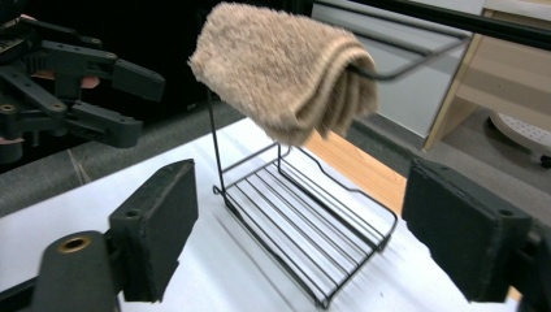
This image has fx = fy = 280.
camera range to point [192, 14]: 137.1 cm
point [83, 109] camera depth: 18.8 cm
distance camera to point [298, 248]: 36.4 cm
nearest pick (point [257, 195], point [204, 120]): point [257, 195]
nearer the camera, point [452, 133] or point [315, 187]: point [315, 187]
